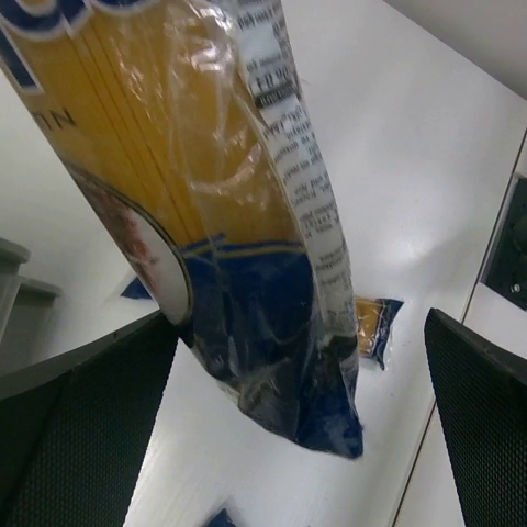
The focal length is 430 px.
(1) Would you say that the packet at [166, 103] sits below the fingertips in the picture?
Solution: no
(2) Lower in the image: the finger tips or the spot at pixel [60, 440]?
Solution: the spot at pixel [60, 440]
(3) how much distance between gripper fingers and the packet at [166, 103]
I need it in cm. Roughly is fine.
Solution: 9
